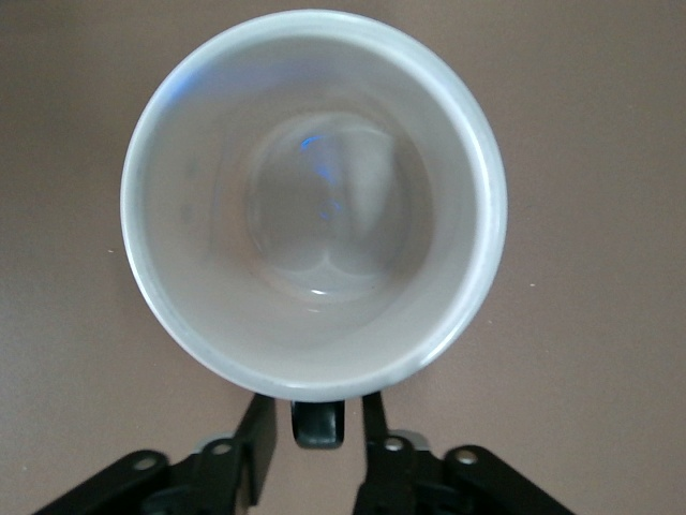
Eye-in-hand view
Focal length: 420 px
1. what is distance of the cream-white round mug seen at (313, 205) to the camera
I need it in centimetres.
It's about 18.6 cm away.
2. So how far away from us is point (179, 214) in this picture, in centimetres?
The camera is 12.5 cm from point (179, 214).
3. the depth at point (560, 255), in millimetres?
188 mm or so.
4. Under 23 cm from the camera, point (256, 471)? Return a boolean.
True
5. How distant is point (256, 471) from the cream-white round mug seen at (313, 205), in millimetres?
That's roughly 108 mm.
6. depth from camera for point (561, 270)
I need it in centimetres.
It's 18.9 cm away.
